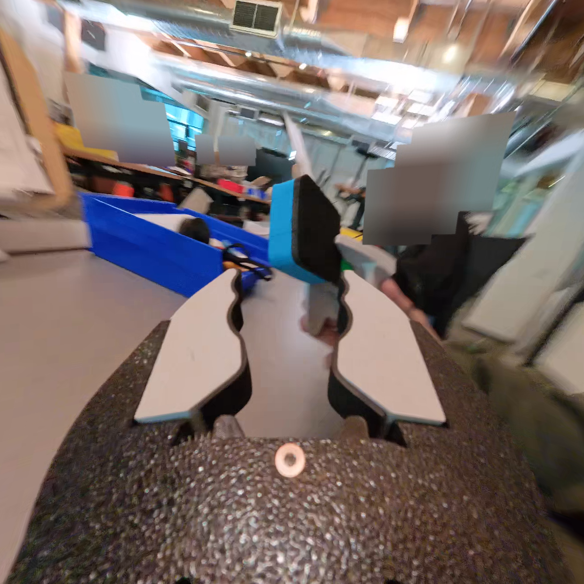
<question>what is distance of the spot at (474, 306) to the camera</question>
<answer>11.4 feet</answer>
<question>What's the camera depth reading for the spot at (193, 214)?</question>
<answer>1.9 feet</answer>
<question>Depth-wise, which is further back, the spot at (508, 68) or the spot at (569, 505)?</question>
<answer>The spot at (508, 68)</answer>
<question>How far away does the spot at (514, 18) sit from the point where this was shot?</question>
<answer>9.0 feet</answer>
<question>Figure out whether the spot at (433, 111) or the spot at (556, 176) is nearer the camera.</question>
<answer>The spot at (556, 176)</answer>
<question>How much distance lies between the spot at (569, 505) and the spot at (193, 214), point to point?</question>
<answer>2.4 feet</answer>
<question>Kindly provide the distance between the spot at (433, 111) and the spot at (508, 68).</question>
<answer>5.9 feet</answer>
